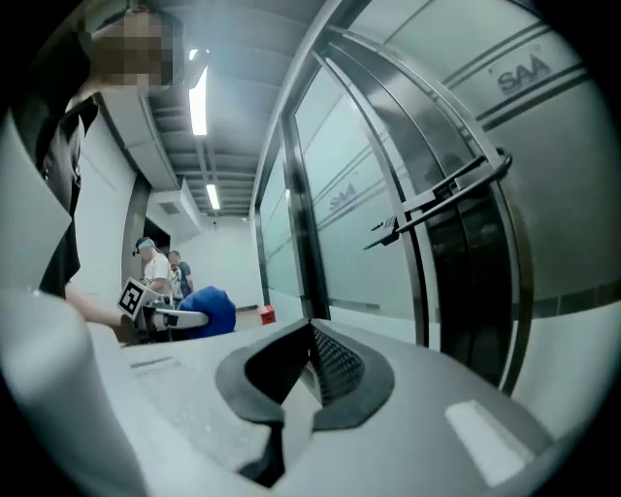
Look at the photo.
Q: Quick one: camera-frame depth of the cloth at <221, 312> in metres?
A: Approximately 0.21 meters
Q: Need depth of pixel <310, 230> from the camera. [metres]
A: Approximately 0.95 meters
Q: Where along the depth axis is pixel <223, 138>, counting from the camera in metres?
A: Approximately 1.68 meters
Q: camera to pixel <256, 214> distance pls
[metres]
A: Approximately 2.79 meters
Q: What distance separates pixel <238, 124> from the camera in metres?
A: Approximately 1.55 meters
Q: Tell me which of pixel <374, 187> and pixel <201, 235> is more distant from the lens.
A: Pixel <201, 235>
